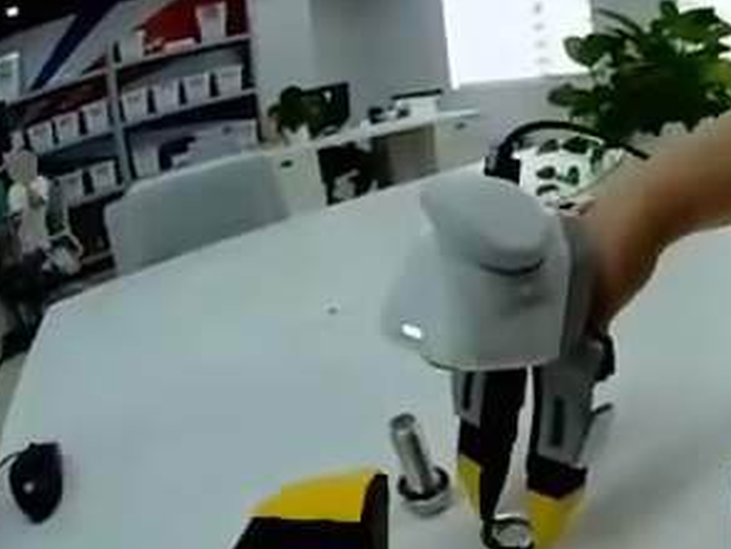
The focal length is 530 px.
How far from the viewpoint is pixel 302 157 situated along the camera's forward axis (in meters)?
2.707

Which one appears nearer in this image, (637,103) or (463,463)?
(463,463)

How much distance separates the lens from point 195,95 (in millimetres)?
4345

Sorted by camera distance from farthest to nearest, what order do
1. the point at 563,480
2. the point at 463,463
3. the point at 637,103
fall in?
the point at 637,103
the point at 463,463
the point at 563,480

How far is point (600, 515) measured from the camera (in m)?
0.265

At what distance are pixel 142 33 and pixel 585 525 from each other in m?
5.023

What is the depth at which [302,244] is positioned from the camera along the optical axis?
97.5cm

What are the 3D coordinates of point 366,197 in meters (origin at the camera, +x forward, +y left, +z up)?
(1.256, 0.000, 0.182)

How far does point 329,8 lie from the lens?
4.951 metres

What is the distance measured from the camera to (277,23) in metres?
4.680

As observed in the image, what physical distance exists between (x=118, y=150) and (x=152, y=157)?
1.097 ft

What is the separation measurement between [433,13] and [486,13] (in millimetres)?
697

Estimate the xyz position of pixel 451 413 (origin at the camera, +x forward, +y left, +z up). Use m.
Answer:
(0.404, -0.064, -0.110)

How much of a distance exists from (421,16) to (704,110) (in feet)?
12.950

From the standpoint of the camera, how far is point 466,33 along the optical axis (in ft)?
12.353

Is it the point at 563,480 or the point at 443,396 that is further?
the point at 443,396

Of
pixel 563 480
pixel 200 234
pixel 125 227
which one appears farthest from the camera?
pixel 200 234

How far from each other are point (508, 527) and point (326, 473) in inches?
5.72

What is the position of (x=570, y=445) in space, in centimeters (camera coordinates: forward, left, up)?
(22.5, -9.2, -8.3)

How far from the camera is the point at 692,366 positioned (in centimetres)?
36.3

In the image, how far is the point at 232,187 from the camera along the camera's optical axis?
1.231m

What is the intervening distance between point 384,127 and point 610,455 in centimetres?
291.7
